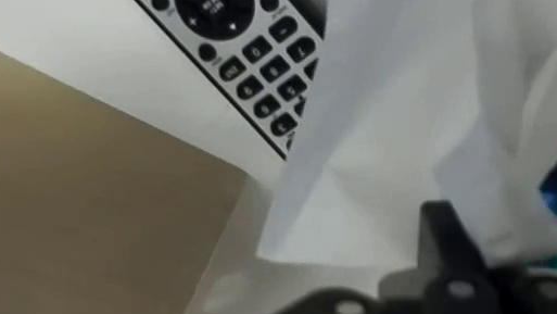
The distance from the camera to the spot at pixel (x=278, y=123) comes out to 30.5 centimetres.
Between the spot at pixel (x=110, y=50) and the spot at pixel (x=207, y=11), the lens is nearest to the spot at pixel (x=207, y=11).
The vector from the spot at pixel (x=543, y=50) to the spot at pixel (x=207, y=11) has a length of 16.3 centimetres.
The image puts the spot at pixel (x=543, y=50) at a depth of 14.4 centimetres.
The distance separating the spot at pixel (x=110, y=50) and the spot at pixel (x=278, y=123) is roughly 7.9 centimetres.
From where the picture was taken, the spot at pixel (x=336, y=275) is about 37.0 centimetres away.
